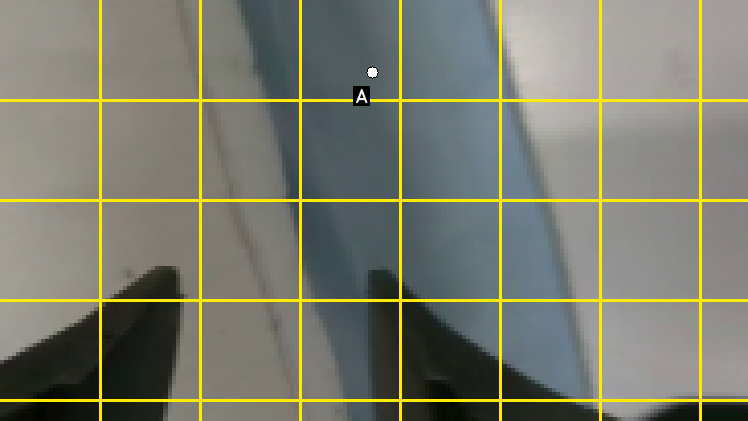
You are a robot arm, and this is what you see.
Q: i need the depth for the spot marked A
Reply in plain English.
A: 29.3 centimeters or so.
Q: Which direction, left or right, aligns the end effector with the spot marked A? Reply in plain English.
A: The spot marked A? right.
